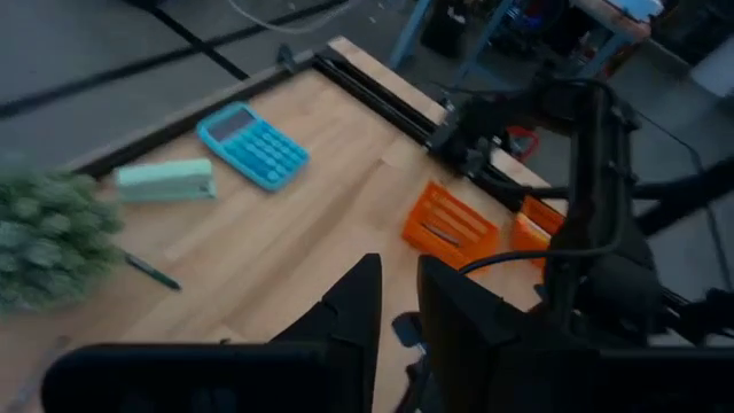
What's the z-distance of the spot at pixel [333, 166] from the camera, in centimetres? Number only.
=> 66.7
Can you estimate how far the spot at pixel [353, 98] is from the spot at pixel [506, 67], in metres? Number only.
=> 2.191
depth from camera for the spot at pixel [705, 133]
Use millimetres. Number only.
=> 4418
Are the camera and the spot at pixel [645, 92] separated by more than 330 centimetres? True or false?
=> True
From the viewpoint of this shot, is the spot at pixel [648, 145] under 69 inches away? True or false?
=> False
